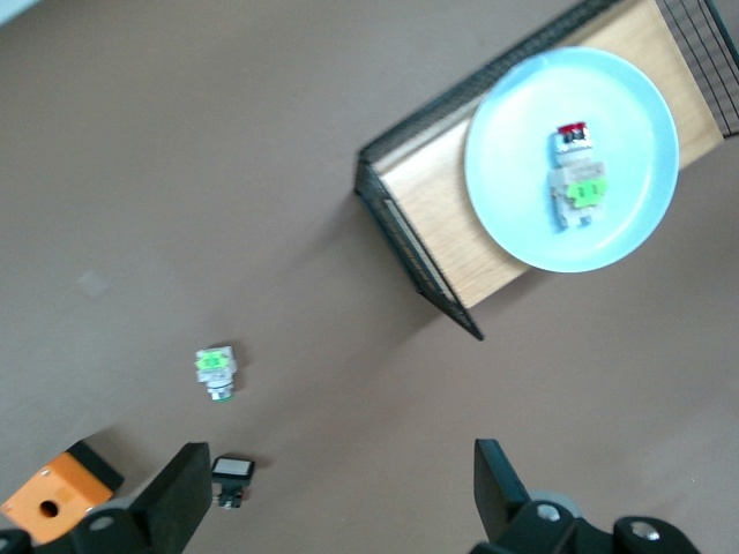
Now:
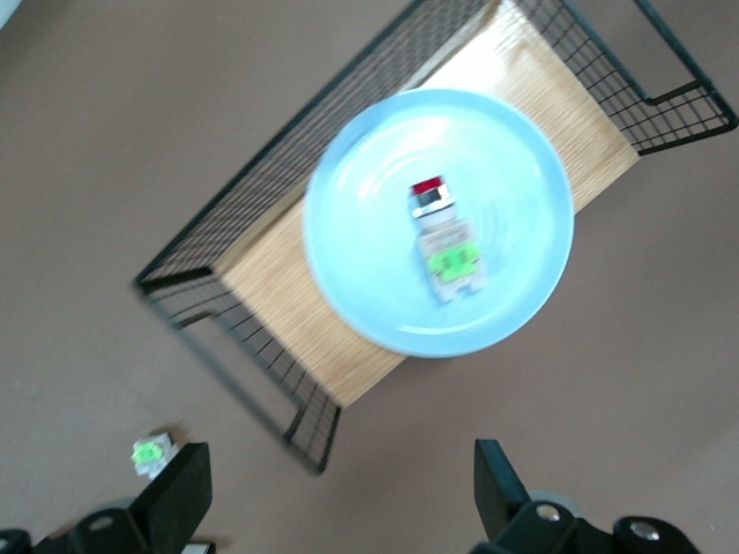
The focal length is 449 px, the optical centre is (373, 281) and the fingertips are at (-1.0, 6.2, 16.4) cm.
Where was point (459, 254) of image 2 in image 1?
[592, 187]
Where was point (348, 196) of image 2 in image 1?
[502, 126]
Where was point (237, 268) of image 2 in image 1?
[394, 172]
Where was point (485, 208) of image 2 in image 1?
[608, 156]
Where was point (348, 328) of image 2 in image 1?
[477, 241]
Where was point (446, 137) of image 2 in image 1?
[587, 94]
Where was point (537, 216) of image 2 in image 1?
[644, 171]
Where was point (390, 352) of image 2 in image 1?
[512, 265]
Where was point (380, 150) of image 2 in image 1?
[534, 93]
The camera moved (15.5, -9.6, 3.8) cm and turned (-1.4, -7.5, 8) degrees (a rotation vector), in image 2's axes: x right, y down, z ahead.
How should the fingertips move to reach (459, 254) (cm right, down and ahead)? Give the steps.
In image 1: (592, 187)
Lens distortion: small
Corrected for the turn = (592, 187) rotated by (1.4, 7.5, -8) degrees = (654, 132)
Parallax in x = 654 − 459 = 195 px
Pixels from centre = 654 − 373 = 281 px
Depth = (focal length × move right − pixels from centre × move ahead) / parallax = (449 × 15.5 − 281 × 3.8) / 195 = (6959.5 − 1067.8) / 195 = 5891.7 / 195 = 30.2 cm
Right of the camera = (x − centre x) × depth / focal length = (459 − 373) × 30.2 / 449 = 5.8 cm
Down from the camera = (y − centre y) × depth / focal length = (254 − 281) × 30.2 / 449 = -1.8 cm
From the fingertips = (right, down, depth) − fingertips = (5.8, -1.8, 30.2) − (-1.0, 6.2, 16.4) = (6.8, -8.0, 13.8) cm
Between the fingers? no
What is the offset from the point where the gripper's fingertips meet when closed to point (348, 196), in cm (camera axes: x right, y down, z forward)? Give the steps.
In image 1: (502, 126)
Lens distortion: small
Corrected for the turn = (502, 126) rotated by (1.4, 7.5, -8) degrees = (544, 85)
Parallax in x = 544 − 348 = 196 px
Pixels from centre = 544 − 373 = 171 px
Depth = (focal length × move right − pixels from centre × move ahead) / parallax = (449 × 15.5 − 171 × 3.8) / 196 = (6959.5 − 649.8) / 196 = 6309.7 / 196 = 32.2 cm
Right of the camera = (x − centre x) × depth / focal length = (348 − 373) × 32.2 / 449 = -1.8 cm
Down from the camera = (y − centre y) × depth / focal length = (196 − 281) × 32.2 / 449 = -6.1 cm
From the fingertips = (right, down, depth) − fingertips = (-1.8, -6.1, 32.2) − (-1.0, 6.2, 16.4) = (-0.8, -12.3, 15.8) cm
Between the fingers? no
